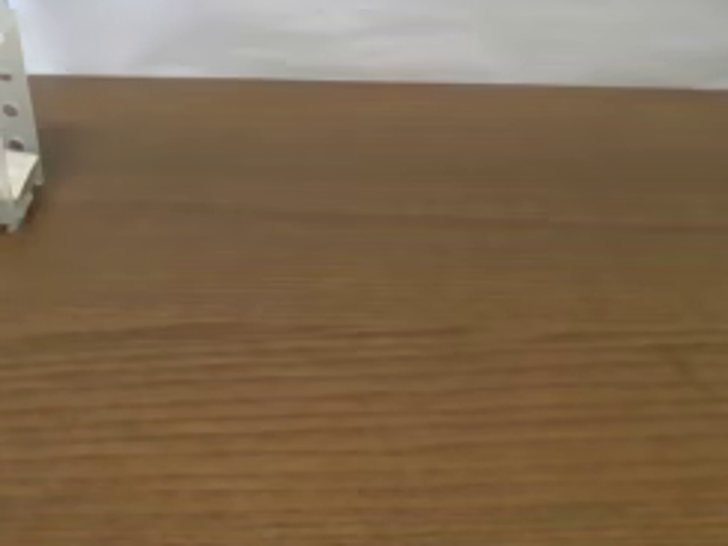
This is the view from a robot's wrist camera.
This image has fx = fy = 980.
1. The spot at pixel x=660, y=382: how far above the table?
approximately 0.000 m
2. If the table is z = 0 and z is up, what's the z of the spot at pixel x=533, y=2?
approximately 0.054 m
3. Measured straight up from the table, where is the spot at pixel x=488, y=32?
approximately 0.035 m
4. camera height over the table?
approximately 0.249 m
